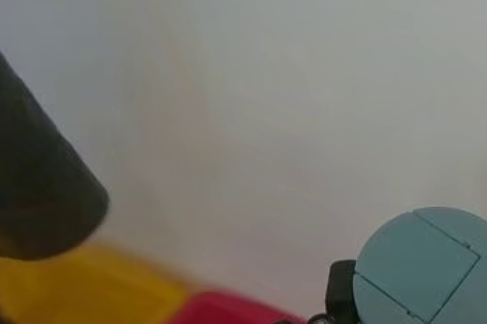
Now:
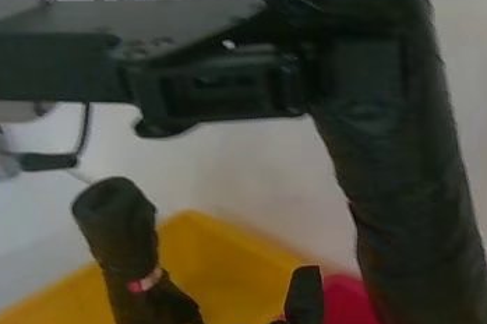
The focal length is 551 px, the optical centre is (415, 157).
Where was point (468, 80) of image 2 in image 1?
[339, 87]
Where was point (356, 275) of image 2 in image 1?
[234, 292]
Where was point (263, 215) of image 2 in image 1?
[117, 232]
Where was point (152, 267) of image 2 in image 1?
out of view
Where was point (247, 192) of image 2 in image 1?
hidden
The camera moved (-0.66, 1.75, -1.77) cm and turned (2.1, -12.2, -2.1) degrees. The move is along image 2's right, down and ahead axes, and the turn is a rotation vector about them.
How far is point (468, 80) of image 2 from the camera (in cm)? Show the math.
Same point in image 1: (339, 87)
Lens distortion: small
Without the rotation = (339, 87) rotated by (-2.1, 12.2, 2.1) degrees = (459, 107)
Disparity in y = 107 - 80 = 27 px
Pixels from centre = 107 - 157 = -50 px
Depth = (focal length * move down - pixels from centre * move ahead) / disparity = (551 * 1.75 - (-50) * (-1.77)) / 27 = (964.25 - 88.5) / 27 = 875.75 / 27 = 32.4 cm
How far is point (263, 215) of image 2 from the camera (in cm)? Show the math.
Same point in image 1: (117, 232)
Lens distortion: small
Without the rotation = (117, 232) rotated by (-2.1, 12.2, 2.1) degrees = (251, 237)
Disparity in y = 237 - 215 = 22 px
Pixels from centre = 237 - 157 = 80 px
Depth = (focal length * move down - pixels from centre * move ahead) / disparity = (551 * 1.75 - 80 * (-1.77)) / 22 = (964.25 - (-141.6)) / 22 = 1105.85 / 22 = 50.3 cm
